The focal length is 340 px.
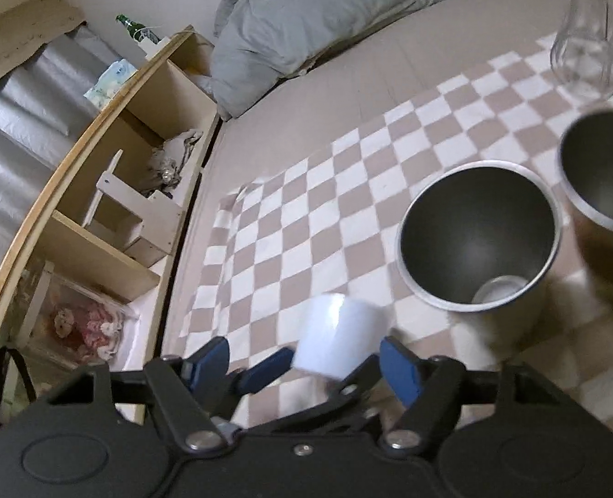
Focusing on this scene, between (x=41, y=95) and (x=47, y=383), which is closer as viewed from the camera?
(x=47, y=383)

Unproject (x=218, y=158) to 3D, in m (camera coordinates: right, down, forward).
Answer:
(-0.230, -0.238, 0.857)

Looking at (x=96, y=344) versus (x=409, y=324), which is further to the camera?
(x=96, y=344)

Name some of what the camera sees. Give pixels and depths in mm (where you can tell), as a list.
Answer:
- clear glass (588, 54)
- wooden shelf (116, 196): 586 mm

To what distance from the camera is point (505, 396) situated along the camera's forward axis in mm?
65

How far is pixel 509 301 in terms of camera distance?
121 millimetres

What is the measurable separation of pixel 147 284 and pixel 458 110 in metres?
0.602

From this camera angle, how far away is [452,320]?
9.27 inches

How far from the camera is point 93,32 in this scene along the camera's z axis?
1032 millimetres

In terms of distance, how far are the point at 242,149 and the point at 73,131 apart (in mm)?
622

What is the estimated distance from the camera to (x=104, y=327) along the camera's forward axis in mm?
543

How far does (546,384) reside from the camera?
0.067m

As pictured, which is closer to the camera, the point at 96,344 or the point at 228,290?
the point at 228,290

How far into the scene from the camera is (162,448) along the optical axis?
0.049m

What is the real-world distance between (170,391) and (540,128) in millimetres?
352

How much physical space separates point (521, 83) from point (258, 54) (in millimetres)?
761

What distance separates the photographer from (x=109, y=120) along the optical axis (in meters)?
0.637

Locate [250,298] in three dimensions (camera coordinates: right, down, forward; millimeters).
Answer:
(-65, 57, 388)
